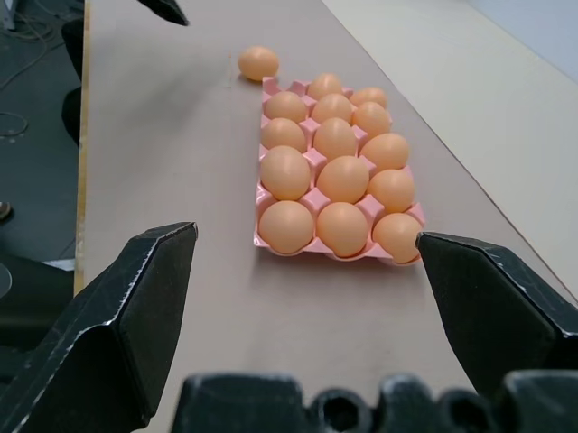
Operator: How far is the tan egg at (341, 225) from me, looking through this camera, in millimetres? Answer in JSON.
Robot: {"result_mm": 256}
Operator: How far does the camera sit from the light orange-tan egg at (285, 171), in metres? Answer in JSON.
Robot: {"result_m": 0.276}
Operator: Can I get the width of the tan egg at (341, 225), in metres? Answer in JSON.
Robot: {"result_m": 0.040}
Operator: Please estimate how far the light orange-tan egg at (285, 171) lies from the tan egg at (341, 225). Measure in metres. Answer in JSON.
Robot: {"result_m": 0.060}
